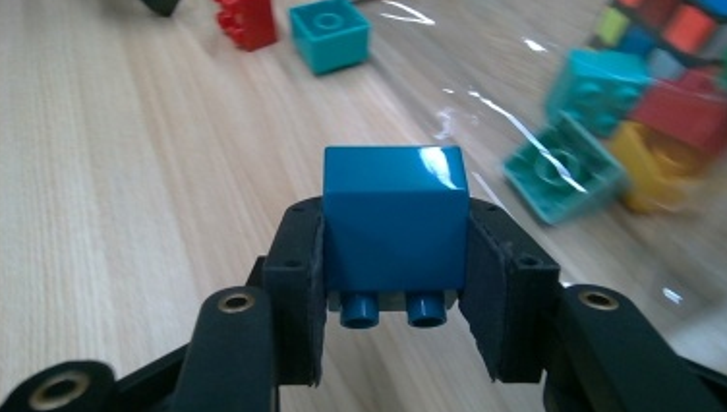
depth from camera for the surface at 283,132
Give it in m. 0.193 metres
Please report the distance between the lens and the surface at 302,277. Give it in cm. 6.7 centimetres
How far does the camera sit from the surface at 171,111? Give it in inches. 7.8 inches
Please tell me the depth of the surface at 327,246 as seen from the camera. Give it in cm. 8.6 centimetres
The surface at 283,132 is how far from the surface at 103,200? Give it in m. 0.080 metres
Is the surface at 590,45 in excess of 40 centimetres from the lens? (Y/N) N
